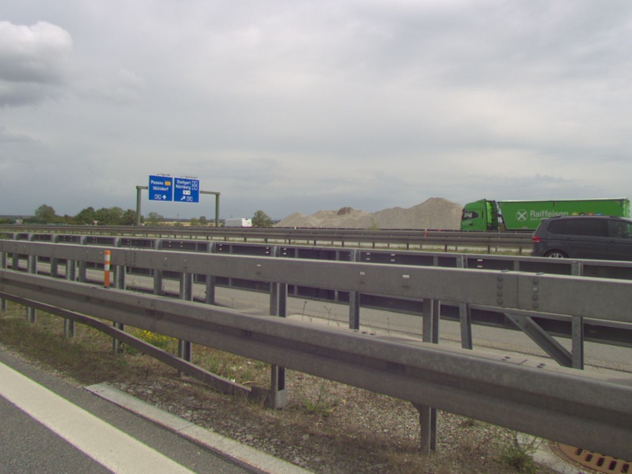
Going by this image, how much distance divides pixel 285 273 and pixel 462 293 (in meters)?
5.72

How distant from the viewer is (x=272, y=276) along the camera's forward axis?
13549 mm

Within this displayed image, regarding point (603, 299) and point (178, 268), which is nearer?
point (603, 299)

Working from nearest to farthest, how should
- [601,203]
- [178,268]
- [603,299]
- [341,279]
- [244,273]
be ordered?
[603,299]
[341,279]
[244,273]
[178,268]
[601,203]

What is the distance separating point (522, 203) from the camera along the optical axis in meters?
42.2

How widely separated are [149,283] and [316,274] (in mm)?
4445

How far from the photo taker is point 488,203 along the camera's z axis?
1743 inches

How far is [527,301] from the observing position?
30.0 feet

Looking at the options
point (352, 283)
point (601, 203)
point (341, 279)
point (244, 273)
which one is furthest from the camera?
point (601, 203)

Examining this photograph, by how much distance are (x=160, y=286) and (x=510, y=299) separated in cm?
749

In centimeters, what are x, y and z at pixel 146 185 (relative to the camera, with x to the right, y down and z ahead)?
(-2684, -799, 7798)

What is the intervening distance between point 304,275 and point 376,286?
279cm

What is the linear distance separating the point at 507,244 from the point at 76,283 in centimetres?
1186

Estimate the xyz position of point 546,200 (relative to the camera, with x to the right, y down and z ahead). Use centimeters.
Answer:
(1913, -292, 4085)

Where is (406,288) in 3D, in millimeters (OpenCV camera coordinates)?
(1994, 1102, 10932)

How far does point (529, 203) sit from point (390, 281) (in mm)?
34122

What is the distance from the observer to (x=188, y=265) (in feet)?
55.9

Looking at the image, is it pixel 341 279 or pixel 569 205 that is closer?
pixel 341 279

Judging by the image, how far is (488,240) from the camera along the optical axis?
50.6 ft

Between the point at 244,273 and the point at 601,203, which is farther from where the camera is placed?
the point at 601,203

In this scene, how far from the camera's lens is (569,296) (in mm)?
9650

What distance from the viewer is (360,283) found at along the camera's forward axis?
39.2 ft

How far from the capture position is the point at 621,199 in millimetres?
37394
